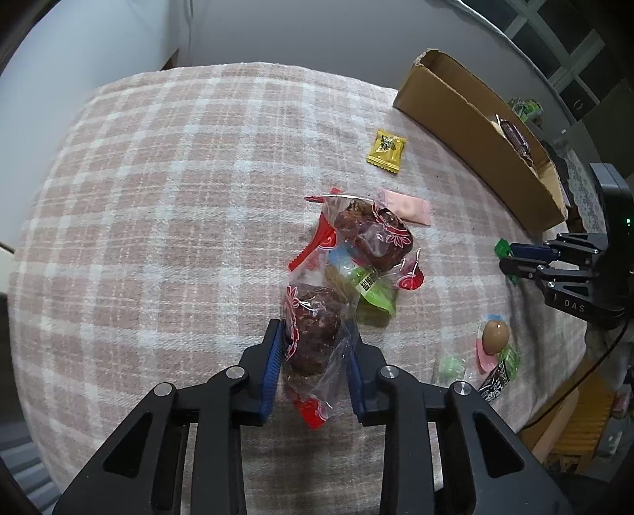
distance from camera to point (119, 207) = 12.6 centimetres
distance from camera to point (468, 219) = 19.5 centimetres
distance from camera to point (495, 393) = 13.9 centimetres
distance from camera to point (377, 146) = 18.4 centimetres
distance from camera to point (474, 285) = 17.3 centimetres
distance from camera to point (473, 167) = 21.8 centimetres
